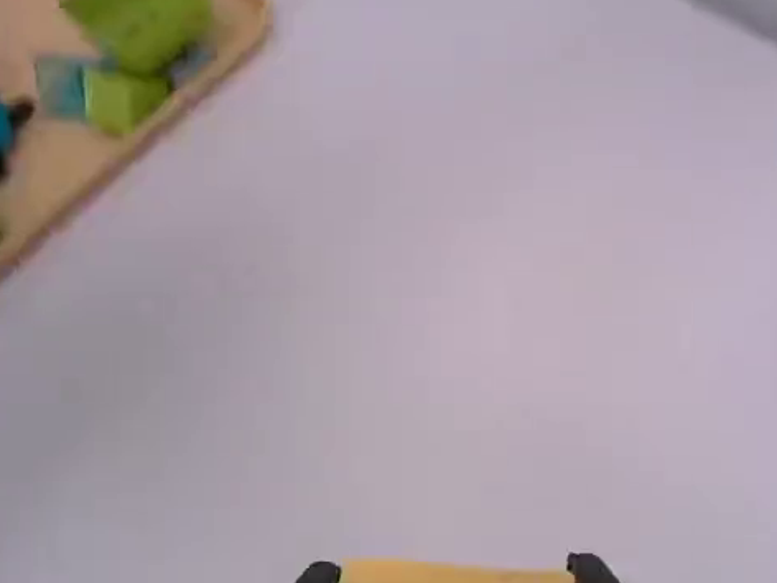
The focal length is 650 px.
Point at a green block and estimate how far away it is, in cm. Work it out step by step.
Pixel: (119, 99)
Edge pixels: (121, 134), (127, 74)
Span in pixels = √((127 − 121)² + (134 − 74)²) = 60 px
Actual span ≈ 3.4 cm
Depth = focal length × actual span / span in pixels = 650 × 3.4 / 60 = 36.8 cm
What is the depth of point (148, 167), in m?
0.381
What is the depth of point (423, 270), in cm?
34.0
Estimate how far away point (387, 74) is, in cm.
39.1
